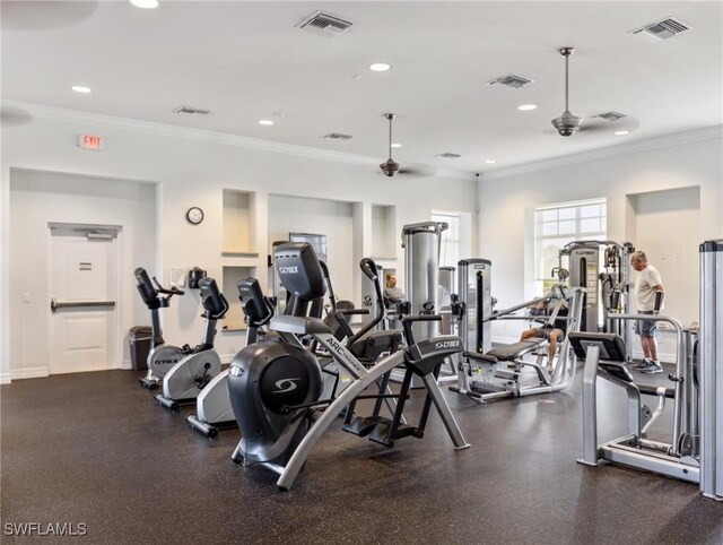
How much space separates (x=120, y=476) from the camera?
3641 mm

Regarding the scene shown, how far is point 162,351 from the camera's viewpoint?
20.4 feet

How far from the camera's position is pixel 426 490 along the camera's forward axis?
11.1 feet

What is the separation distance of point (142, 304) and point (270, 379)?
5082 mm

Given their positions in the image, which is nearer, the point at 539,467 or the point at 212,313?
the point at 539,467

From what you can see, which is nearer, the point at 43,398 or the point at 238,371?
the point at 238,371

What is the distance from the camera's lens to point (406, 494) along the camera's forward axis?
3316mm

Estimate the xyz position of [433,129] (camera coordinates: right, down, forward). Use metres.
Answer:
(1.01, -2.02, 7.93)

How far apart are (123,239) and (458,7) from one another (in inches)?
220

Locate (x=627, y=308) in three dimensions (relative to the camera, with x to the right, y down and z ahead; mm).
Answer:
(3987, 533, 8414)

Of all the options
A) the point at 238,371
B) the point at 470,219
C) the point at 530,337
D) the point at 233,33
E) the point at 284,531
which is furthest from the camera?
the point at 470,219

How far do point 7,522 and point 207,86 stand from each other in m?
4.61

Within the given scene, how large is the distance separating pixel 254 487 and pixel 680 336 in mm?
2821

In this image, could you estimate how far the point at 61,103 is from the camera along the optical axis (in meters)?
6.71

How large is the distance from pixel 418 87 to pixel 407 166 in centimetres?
394

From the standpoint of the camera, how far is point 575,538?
2760 millimetres

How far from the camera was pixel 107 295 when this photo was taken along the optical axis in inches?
306

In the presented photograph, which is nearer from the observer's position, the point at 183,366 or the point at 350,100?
the point at 183,366

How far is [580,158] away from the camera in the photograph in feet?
31.5

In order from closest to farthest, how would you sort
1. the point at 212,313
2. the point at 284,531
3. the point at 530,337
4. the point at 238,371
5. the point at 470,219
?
1. the point at 284,531
2. the point at 238,371
3. the point at 212,313
4. the point at 530,337
5. the point at 470,219

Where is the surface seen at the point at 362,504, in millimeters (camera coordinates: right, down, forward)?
(3, 1308, 3164)

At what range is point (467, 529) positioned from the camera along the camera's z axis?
2861 millimetres

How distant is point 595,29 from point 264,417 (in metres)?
4.09
